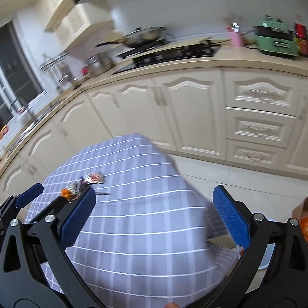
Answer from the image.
distance from the trash @ x=84, y=182 to the point at x=245, y=203? No need to be exact. Write numbers in words.
=> Nine hundred fifty-two millimetres
Estimate depth: the trash @ x=84, y=182. No need to be exact. Write numbers in words.
=> Three hundred fifty-seven millimetres
I'm trying to tell which is farther from the camera, the point at x=92, y=79 or the point at x=144, y=103.
=> The point at x=92, y=79
Can you tell me whether the point at x=245, y=203 or the point at x=92, y=91 is closer to the camera?
=> The point at x=245, y=203
What's the distance from my viewpoint to the point at x=153, y=58? No need to be exact. Write numbers in words.
=> Seven hundred eighty-four millimetres
I'm wondering how far the point at x=153, y=58 is from the point at x=92, y=91. No need to be exact. Write numbers in words.
=> Six hundred ninety-three millimetres
